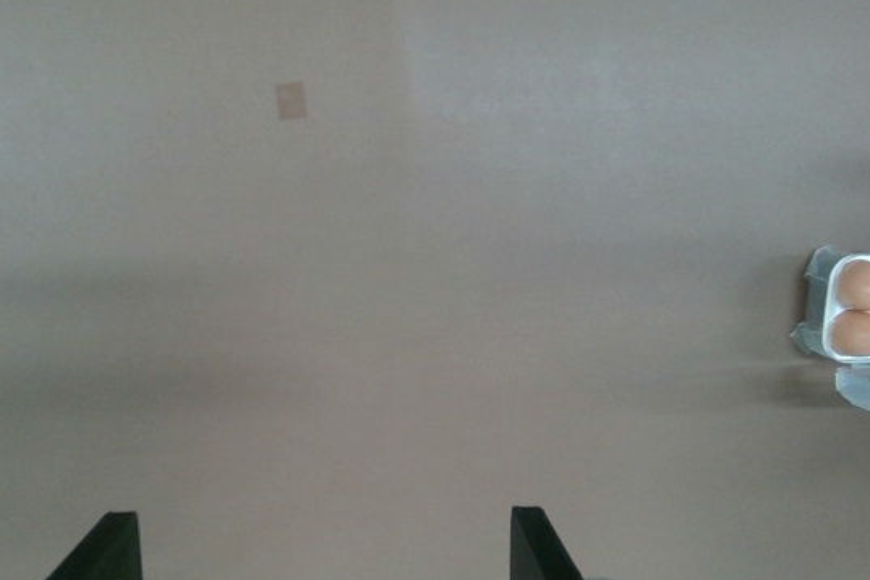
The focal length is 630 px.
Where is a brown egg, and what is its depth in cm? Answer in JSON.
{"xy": [857, 284], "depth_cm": 54.3}
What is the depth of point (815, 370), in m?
0.601
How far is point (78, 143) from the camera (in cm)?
52.9
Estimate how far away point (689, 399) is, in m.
0.599
